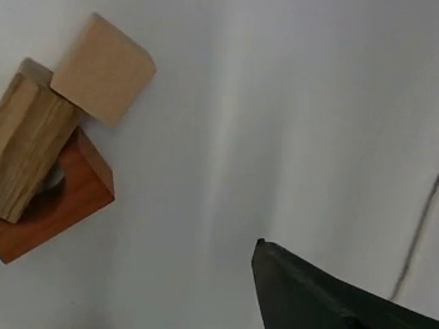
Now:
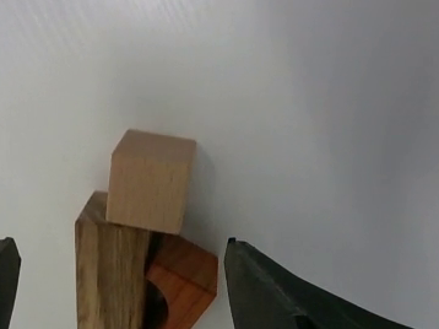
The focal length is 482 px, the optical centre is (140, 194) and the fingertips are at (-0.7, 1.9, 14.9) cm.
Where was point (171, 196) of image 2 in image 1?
[126, 90]
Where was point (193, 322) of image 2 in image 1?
[80, 218]
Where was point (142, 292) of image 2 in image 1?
[45, 173]
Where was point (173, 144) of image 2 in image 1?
[136, 45]
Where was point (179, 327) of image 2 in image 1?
[65, 219]
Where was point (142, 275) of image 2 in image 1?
[56, 156]
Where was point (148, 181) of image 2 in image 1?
[114, 64]
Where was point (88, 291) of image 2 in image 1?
out of view
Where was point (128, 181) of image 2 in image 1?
[94, 57]
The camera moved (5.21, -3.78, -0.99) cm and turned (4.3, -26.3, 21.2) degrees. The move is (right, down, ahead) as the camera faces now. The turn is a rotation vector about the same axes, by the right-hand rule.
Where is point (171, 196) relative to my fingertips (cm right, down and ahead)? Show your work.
Same point in image 1: (126, 90)
Lens distortion: small
Without the rotation = (126, 90) rotated by (-4.3, 26.3, -21.2) degrees = (320, 90)
Parallax in x = 320 - 171 = 149 px
Pixels from centre = 320 - 140 = 180 px
Depth = (focal length · move right - pixels from centre · move ahead) / parallax = (482 · 5.21 - 180 · (-0.99)) / 149 = (2511.22 - (-178.2)) / 149 = 2689.42 / 149 = 18.0 cm
Right of the camera = (x - centre x) · depth / focal length = (171 - 140) · 18.0 / 482 = 1.2 cm
Down from the camera = (y - centre y) · depth / focal length = (196 - 194) · 18.0 / 482 = 0.1 cm
Offset = (right, down, depth) - fingertips = (1.2, 0.1, 18.0) - (-0.7, 1.9, 14.9) = (1.9, -1.8, 3.1) cm
Between the fingers? no
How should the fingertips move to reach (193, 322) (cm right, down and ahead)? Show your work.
Same point in image 1: (80, 218)
Lens distortion: small
Without the rotation = (80, 218) rotated by (-4.3, 26.3, -21.2) degrees = (324, 235)
Parallax in x = 324 - 193 = 131 px
Pixels from centre = 324 - 140 = 184 px
Depth = (focal length · move right - pixels from centre · move ahead) / parallax = (482 · 5.21 - 184 · (-0.99)) / 131 = (2511.22 - (-182.16)) / 131 = 2693.38 / 131 = 20.6 cm
Right of the camera = (x - centre x) · depth / focal length = (193 - 140) · 20.6 / 482 = 2.3 cm
Down from the camera = (y - centre y) · depth / focal length = (322 - 194) · 20.6 / 482 = 5.5 cm
Offset = (right, down, depth) - fingertips = (2.3, 5.5, 20.6) - (-0.7, 1.9, 14.9) = (3.0, 3.6, 5.7) cm
Between the fingers? no
